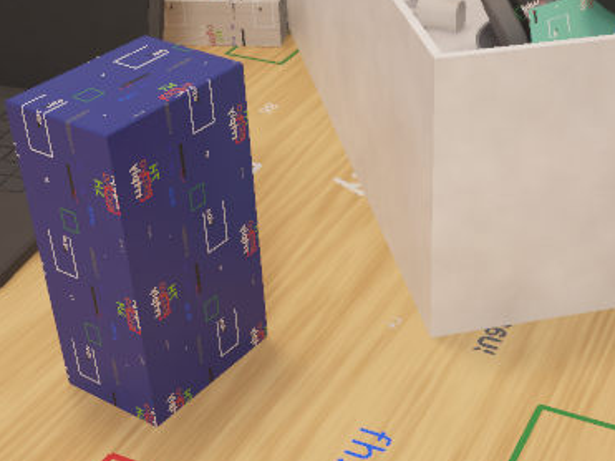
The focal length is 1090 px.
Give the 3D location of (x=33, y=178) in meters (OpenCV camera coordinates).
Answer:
(-0.128, -0.024, 0.526)

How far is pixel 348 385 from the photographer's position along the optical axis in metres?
0.586

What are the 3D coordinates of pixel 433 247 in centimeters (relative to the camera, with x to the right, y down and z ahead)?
(6.8, 0.9, 58.5)

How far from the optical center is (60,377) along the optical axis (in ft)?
1.987

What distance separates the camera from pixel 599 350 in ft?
1.964

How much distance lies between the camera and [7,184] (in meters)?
0.765

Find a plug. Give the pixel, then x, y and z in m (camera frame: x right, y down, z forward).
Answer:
[438, 12], at (0.117, -0.195, 0.978)

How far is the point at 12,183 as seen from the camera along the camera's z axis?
0.767 m

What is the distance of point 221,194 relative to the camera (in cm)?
55.2

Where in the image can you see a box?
(145, 221)

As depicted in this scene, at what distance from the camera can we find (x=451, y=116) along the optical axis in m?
0.545

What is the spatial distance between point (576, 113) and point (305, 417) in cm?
21.0

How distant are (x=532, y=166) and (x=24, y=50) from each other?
0.467m

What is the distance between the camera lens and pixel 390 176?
665mm
